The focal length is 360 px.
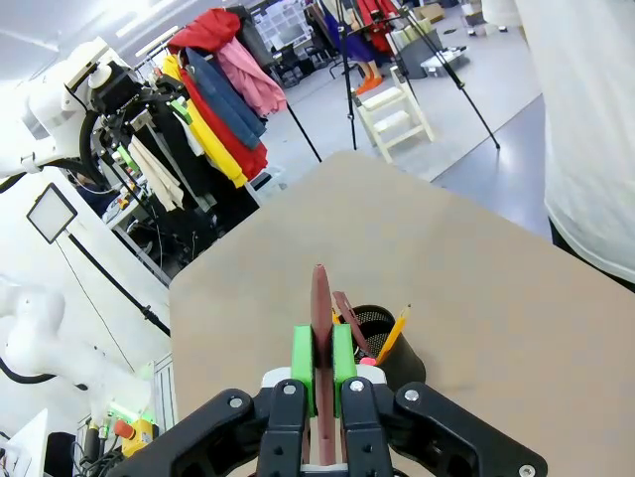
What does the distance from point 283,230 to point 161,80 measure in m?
0.432

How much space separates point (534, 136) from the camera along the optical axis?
6.735 ft

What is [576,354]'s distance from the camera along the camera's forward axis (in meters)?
0.296

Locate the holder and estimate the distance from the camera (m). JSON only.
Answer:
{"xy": [395, 363], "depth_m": 0.336}

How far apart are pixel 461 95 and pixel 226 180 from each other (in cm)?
239.3

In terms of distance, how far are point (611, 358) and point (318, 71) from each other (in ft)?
22.927

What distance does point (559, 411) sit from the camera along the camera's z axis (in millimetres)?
268

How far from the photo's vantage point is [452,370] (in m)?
0.371

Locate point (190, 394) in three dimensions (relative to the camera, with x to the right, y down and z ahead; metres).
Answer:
(-0.221, 0.251, 0.564)

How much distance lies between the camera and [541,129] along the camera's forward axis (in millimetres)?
2057

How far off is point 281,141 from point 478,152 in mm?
2786

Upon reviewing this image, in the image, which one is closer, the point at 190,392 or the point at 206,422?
the point at 206,422

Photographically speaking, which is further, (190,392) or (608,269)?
(190,392)

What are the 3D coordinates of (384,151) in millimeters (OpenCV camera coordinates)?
(528, -765, 2746)

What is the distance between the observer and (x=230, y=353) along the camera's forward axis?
23.20 inches

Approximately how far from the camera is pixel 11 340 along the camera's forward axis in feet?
1.857

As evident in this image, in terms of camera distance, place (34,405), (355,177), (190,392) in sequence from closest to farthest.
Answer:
(190,392)
(355,177)
(34,405)

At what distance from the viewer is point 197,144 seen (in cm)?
174.5
